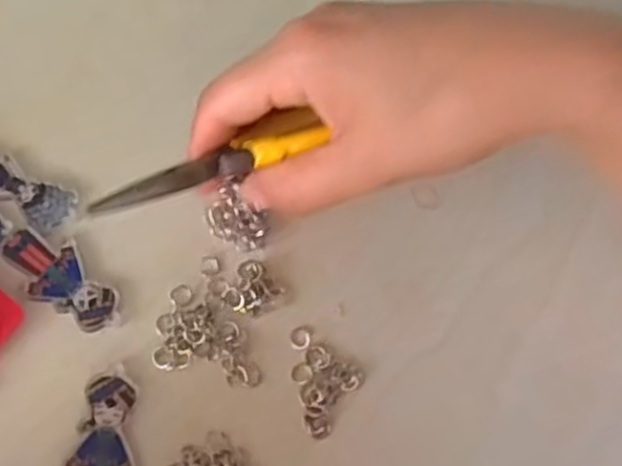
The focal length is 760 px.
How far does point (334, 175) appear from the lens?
0.810ft

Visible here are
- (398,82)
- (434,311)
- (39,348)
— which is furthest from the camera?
(434,311)

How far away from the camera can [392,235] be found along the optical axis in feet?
1.002

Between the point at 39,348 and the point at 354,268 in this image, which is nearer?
the point at 39,348

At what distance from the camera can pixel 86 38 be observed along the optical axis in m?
0.329

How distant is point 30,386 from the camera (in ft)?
0.858

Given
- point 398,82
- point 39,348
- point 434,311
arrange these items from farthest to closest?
1. point 434,311
2. point 39,348
3. point 398,82

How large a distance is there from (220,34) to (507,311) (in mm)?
164

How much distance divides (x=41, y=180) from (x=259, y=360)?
112 millimetres

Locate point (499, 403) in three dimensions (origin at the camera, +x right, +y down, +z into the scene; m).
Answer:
(0.062, 0.057, 0.283)

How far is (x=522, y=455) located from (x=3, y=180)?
0.214 m

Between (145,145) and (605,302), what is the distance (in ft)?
0.594

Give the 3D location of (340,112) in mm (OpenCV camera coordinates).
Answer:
(9, -38, 240)

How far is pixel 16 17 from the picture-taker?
1.077 feet

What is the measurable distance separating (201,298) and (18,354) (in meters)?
0.069

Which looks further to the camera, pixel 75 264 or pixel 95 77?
pixel 95 77

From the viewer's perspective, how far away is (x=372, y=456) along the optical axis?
0.887 ft

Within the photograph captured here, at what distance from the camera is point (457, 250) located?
30.6 cm

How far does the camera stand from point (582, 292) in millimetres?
299

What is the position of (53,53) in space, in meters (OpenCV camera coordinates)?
(-0.116, -0.081, 0.323)

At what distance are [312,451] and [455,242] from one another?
9.7cm

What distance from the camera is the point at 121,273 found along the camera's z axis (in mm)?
282

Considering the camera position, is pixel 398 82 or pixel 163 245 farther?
pixel 163 245
